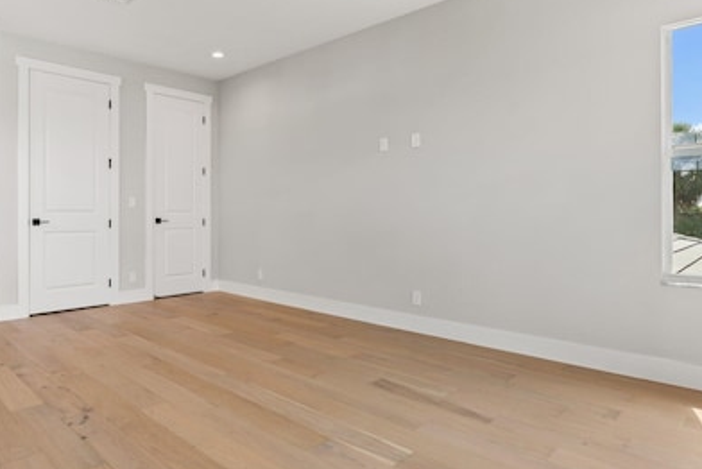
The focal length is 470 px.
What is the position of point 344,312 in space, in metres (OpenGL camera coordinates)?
(-0.11, -0.76, -4.69)

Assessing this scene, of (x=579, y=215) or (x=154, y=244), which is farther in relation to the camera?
(x=154, y=244)

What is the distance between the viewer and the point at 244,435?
83.7 inches

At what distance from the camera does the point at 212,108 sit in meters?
5.88

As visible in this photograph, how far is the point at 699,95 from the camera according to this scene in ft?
10.4

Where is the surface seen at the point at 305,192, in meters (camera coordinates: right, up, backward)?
(-0.54, 0.47, -5.01)

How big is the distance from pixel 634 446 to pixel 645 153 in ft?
5.80

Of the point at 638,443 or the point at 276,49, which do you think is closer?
the point at 638,443

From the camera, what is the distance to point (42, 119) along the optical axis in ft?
13.7

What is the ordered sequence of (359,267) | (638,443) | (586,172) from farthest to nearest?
(359,267)
(586,172)
(638,443)

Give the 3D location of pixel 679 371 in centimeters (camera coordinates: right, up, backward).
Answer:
(188, -79, -316)

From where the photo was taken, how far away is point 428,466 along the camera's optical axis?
201 centimetres

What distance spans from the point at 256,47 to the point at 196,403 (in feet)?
12.2

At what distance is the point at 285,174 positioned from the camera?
5.19 metres

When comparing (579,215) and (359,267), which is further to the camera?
(359,267)

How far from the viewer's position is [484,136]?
3802mm

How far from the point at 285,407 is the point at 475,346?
187 centimetres

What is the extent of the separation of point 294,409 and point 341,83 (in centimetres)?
330

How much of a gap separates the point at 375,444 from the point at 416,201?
2.41 metres

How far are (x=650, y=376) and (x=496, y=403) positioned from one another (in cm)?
114

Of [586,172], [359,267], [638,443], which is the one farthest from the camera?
[359,267]

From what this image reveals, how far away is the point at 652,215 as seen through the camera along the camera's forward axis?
3.20 m

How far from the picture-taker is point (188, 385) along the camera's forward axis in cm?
267
